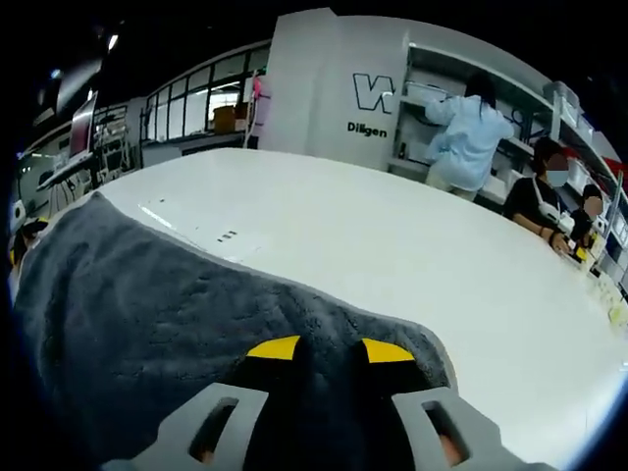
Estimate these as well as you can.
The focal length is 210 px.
straight-line distance the white worktop at (392, 245) to the spot at (366, 134) (centimeters) ... 221.8
straight-line distance the spot at (292, 119) to the spot at (441, 147) (centimeters) ... 165.8
straight-line distance the spot at (206, 285) to the spot at (336, 140) (centimeters) ... 242.2
straight-line distance the spot at (472, 299) to the spot at (392, 223) (centimeters) ... 16.5
farther from lens, the spot at (366, 134) or the white worktop at (392, 245) ... spot at (366, 134)
camera depth of the spot at (292, 119) (centimeters) ... 205.3
the spot at (441, 147) distance from lens (centimeters) ... 116.3
